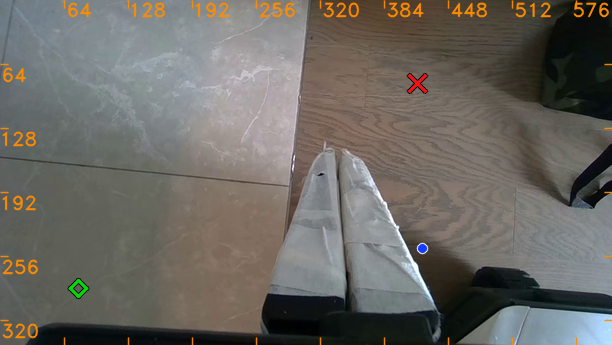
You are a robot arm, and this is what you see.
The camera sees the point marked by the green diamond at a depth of 59.6 centimeters.
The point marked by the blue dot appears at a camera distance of 60.1 centimeters.
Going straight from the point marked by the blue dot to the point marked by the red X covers 32.7 centimeters.
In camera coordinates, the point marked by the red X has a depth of 63.0 centimeters.
